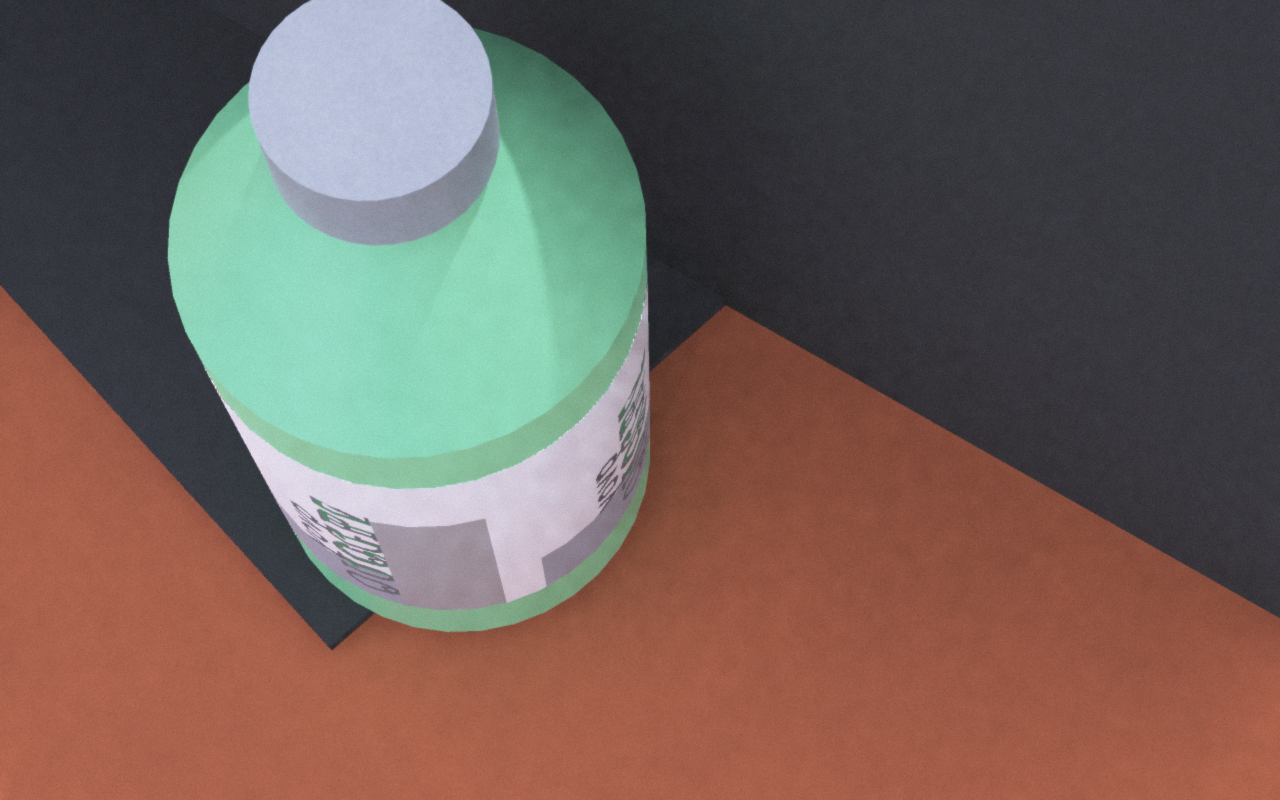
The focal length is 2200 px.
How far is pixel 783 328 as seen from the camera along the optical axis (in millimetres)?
403

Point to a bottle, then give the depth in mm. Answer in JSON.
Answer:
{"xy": [424, 308], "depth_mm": 285}

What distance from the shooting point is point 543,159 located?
11.53 inches

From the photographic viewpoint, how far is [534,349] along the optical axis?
11.59 inches

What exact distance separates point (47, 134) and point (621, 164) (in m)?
0.158

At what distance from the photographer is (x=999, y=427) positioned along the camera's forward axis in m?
0.386

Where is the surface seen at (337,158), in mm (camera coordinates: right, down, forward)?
(-37, -29, 267)

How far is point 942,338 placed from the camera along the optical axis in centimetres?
36.7

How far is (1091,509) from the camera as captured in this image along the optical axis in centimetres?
39.4

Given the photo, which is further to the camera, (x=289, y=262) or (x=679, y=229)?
(x=679, y=229)

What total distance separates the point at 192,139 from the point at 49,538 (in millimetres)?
81

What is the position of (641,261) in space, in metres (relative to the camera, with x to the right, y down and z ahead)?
(0.000, -0.019, 0.306)

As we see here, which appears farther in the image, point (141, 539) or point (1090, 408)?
point (141, 539)

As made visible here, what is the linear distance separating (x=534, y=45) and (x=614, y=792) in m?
0.127

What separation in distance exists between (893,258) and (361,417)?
0.100 m

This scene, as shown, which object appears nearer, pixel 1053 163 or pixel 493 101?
pixel 493 101

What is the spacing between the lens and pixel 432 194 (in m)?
0.268

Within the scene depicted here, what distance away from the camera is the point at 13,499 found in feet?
1.305
